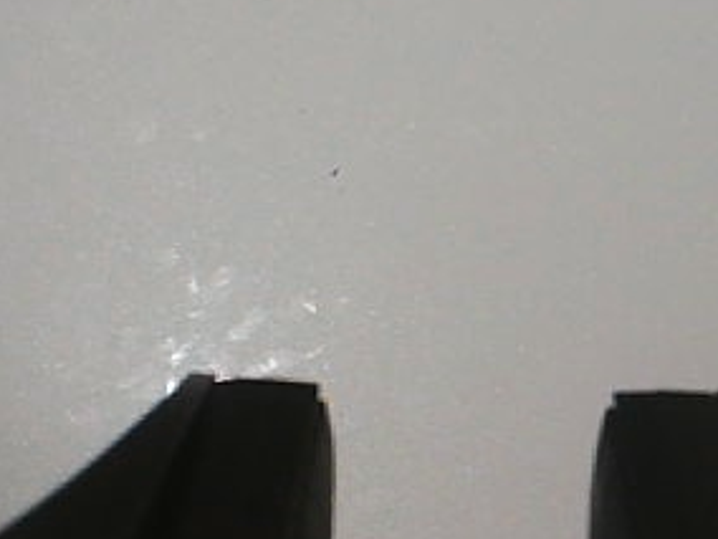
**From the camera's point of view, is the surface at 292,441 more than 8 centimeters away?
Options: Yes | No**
Yes

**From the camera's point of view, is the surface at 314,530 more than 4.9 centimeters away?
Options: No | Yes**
Yes

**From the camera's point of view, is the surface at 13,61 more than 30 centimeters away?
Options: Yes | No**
Yes

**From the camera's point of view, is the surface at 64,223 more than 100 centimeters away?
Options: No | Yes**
No

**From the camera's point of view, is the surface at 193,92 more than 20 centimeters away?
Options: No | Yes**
Yes

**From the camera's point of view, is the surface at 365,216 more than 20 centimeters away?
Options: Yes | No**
Yes

